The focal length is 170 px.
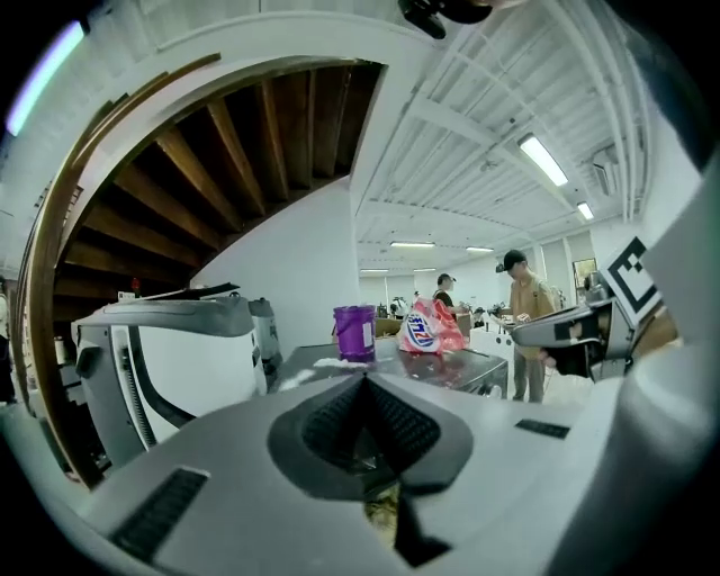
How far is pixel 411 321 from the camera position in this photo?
0.571m

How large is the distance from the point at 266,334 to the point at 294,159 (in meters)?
1.397

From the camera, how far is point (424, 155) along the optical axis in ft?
5.007

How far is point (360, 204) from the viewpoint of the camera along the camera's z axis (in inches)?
84.88

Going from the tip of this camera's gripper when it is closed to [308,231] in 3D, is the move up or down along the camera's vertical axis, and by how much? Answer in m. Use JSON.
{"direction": "up", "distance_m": 0.643}

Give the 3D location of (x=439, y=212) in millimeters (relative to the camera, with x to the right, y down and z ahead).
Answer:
(1444, -1416, 2739)

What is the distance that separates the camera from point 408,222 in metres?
3.120

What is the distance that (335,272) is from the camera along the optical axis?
65.87 inches

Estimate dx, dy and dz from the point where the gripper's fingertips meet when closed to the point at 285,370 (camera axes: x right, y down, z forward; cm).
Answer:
(-22.5, 18.3, 33.4)

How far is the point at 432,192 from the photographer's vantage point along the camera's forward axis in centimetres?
223.7

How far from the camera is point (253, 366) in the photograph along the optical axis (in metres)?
0.505

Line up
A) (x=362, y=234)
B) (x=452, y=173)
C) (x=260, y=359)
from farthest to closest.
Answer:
(x=362, y=234), (x=452, y=173), (x=260, y=359)

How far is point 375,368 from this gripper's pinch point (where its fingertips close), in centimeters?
37.3

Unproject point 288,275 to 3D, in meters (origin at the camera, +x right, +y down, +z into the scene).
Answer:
(-0.671, -0.141, 1.523)

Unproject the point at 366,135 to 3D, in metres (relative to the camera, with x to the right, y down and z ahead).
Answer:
(0.053, -1.242, 1.076)

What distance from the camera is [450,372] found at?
35.1cm

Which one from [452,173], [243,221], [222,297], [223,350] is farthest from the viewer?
[452,173]

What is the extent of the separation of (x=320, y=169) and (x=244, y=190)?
795 mm

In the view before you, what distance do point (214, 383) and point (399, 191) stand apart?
8.937 ft

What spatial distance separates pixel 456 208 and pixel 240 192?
125.70 inches

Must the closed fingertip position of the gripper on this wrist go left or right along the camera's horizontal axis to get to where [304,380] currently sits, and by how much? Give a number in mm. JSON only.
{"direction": "left", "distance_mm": 146}

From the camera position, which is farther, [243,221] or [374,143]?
[243,221]

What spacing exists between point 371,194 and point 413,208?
829 mm

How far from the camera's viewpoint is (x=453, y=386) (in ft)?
0.942

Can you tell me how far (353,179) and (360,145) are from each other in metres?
0.422

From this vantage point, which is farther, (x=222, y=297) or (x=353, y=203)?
(x=353, y=203)

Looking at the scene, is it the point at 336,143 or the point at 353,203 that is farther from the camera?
the point at 353,203
